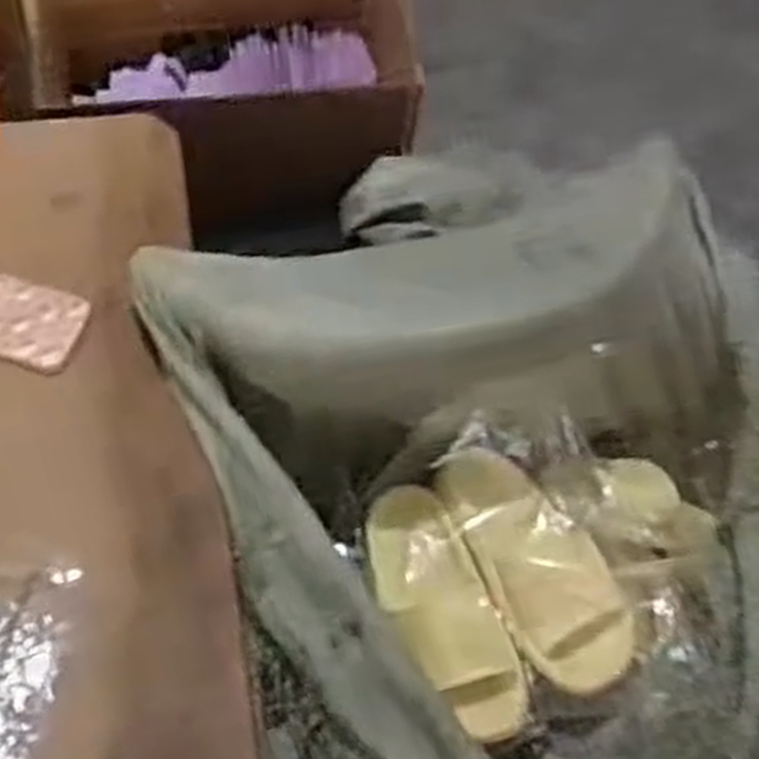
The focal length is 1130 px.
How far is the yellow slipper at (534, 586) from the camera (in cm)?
100.0
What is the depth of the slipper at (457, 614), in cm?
99.6
